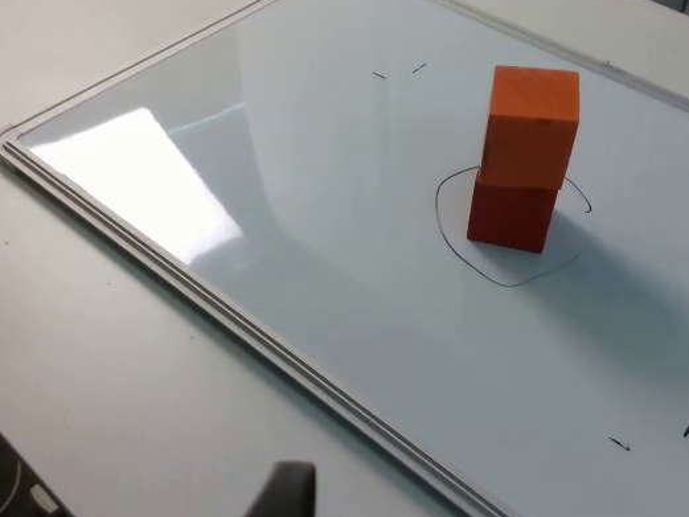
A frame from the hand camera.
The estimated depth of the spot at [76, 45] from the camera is 69.7 cm.
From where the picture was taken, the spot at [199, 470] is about 41.3 cm away.
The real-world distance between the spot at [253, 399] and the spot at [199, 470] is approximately 5.0 cm.
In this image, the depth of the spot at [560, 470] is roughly 40.9 cm.
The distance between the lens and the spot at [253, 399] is 44.4 cm.
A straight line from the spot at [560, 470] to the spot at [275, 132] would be 32.6 cm long.
